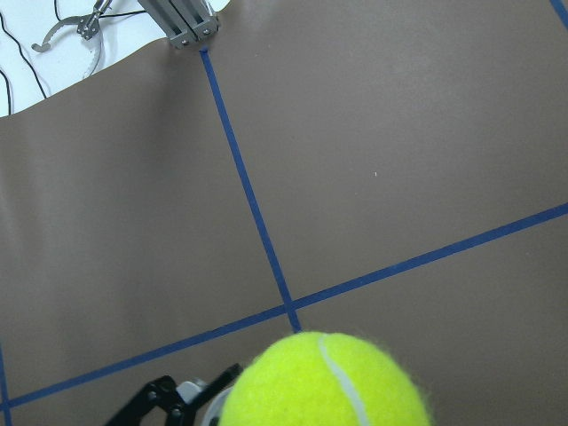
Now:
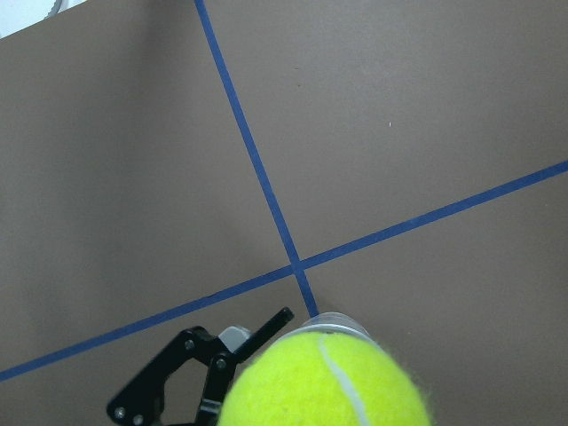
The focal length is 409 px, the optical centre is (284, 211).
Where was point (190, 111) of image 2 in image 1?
[198, 162]
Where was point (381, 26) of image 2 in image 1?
[370, 80]
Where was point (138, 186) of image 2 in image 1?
[153, 230]
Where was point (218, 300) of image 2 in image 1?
[219, 335]
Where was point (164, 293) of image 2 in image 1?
[173, 327]
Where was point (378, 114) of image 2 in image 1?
[366, 164]
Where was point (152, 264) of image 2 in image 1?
[163, 300]
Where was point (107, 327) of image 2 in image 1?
[125, 355]
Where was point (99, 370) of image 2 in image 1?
[117, 394]
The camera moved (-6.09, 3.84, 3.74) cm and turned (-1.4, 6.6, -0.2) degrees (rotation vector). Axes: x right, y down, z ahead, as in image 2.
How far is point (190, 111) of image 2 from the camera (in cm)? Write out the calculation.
In image 1: (198, 162)
Lens distortion: small
With the camera's turn undone = (198, 162) rotated by (1.4, -6.6, 0.2) degrees = (147, 150)
Parallax in x = 147 - 190 = -43 px
Pixels from centre = 147 - 284 = -137 px
Depth = (focal length * move right - pixels from centre * move ahead) / parallax = (409 * (-6.09) - (-137) * 3.74) / (-43) = (-2490.81 - (-512.38)) / (-43) = -1978.43 / (-43) = 46.0 cm
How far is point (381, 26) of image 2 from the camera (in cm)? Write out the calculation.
In image 1: (370, 80)
Lens distortion: small
With the camera's turn undone = (370, 80) rotated by (1.4, -6.6, 0.2) degrees = (323, 71)
Parallax in x = 323 - 381 = -58 px
Pixels from centre = 323 - 284 = 39 px
Depth = (focal length * move right - pixels from centre * move ahead) / parallax = (409 * (-6.09) - 39 * 3.74) / (-58) = (-2490.81 - 145.86) / (-58) = -2636.67 / (-58) = 45.5 cm
